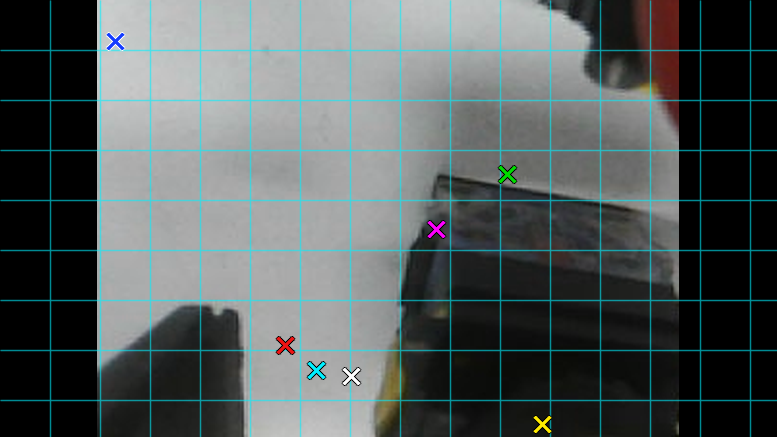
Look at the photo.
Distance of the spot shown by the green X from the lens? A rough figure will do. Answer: Maybe 6 inches.
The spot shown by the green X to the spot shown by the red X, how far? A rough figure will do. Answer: About 2 inches, straight-line.
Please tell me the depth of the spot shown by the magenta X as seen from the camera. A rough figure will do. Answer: 5 inches.
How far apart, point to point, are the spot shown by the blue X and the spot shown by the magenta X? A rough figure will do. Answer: Best guess: 2 inches.
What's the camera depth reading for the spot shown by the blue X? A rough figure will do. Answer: Roughly 5 inches from the viewpoint.
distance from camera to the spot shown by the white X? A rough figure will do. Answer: I'd estimate 6 inches.
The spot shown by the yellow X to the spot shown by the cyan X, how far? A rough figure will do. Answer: Estimated: 3 inches.
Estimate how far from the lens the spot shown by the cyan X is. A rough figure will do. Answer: 6 inches or so.
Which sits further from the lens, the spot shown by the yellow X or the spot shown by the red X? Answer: The more distant is the spot shown by the red X.
